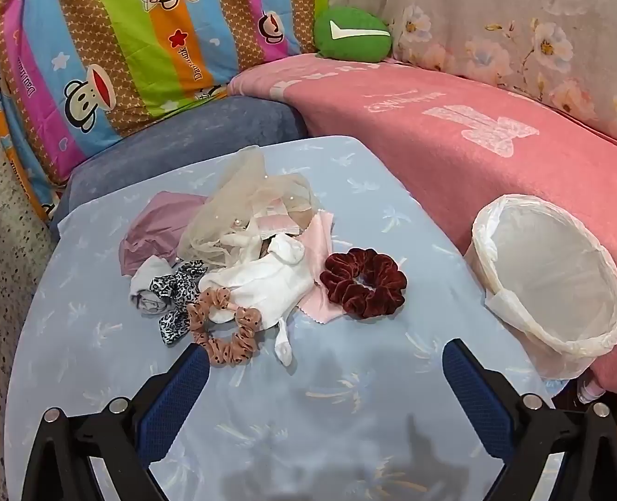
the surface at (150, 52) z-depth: 65.5 centimetres
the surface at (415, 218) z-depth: 34.7 centimetres
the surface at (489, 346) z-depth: 21.2 centimetres
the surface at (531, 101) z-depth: 63.3 centimetres
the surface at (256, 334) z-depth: 25.2 centimetres
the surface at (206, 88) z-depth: 91.1 centimetres
